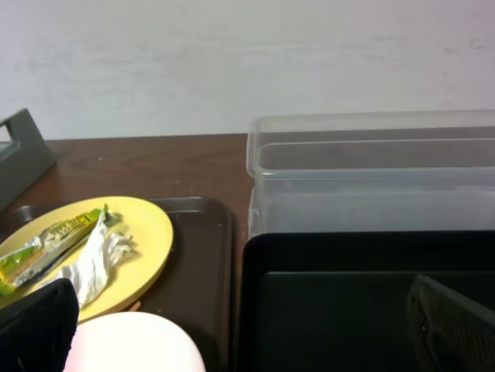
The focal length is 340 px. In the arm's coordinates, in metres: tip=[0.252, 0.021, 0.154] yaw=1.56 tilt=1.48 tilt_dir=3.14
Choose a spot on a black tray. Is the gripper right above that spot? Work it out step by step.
Black tray: pixel (328, 280)
Spot straight below the gripper: below the picture
Gap right in the picture ~ 0.070 m
Gap up in the picture ~ 0.157 m
Picture right, in the arm's axes = (cos(yaw), sin(yaw)) = (cos(1.56), sin(1.56)) = (0.011, 1.000)
Picture up, in the arm's axes = (-sin(yaw), cos(yaw)) = (-1.000, 0.011)
Move = gap right * picture right + gap up * picture up = 0.070 * (0.011, 1.000) + 0.157 * (-1.000, 0.011) = (-0.156, 0.072) m
Goal = tip + move = (0.252, 0.021) + (-0.156, 0.072) = (0.096, 0.093) m
Length of the move = sqrt((-0.156)**2 + 0.072**2) = 0.172 m
Lined up (within 0.02 m)? 0.172 >= 0.02, so no
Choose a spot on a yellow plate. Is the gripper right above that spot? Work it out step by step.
Yellow plate: pixel (147, 221)
Spot straight below the gripper: below the picture
Gap right in the picture ~ -0.113 m
Gap up in the picture ~ 0.244 m
Picture right, in the arm's axes = (cos(yaw), sin(yaw)) = (cos(1.56), sin(1.56)) = (0.011, 1.000)
Picture up, in the arm's axes = (-sin(yaw), cos(yaw)) = (-1.000, 0.011)
Move = gap right * picture right + gap up * picture up = -0.113 * (0.011, 1.000) + 0.244 * (-1.000, 0.011) = (-0.245, -0.110) m
Goal = tip + move = (0.252, 0.021) + (-0.245, -0.110) = (0.007, -0.089) m
Length of the move = sqrt((-0.245)**2 + (-0.110)**2) = 0.269 m
Lined up (within 0.02 m)? 0.269 >= 0.02, so no
